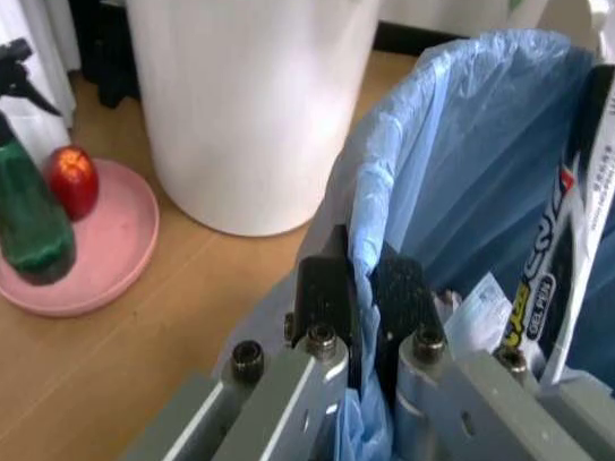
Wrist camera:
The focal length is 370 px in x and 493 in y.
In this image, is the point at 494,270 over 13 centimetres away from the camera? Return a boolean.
True

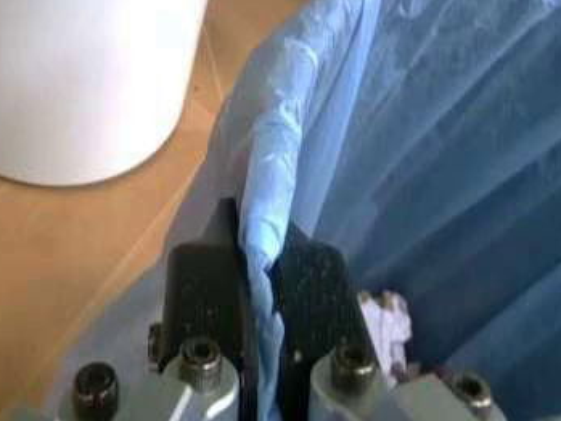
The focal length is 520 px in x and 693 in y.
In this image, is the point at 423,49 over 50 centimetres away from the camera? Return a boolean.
False

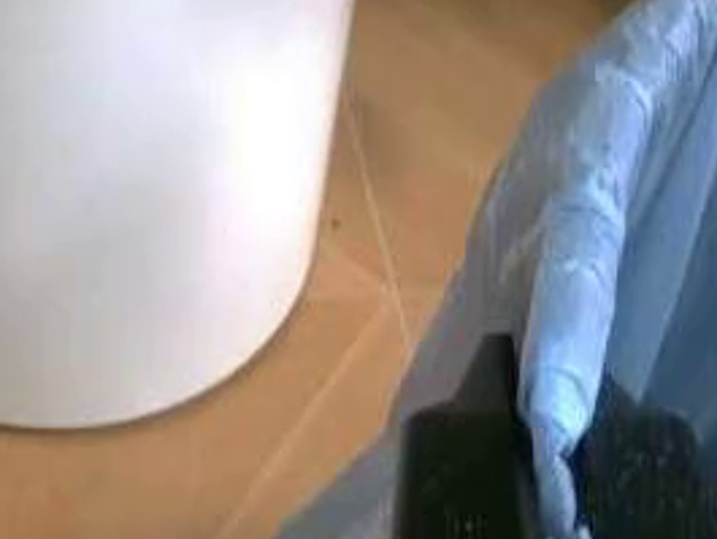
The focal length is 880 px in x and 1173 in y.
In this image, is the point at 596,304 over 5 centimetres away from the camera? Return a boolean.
True

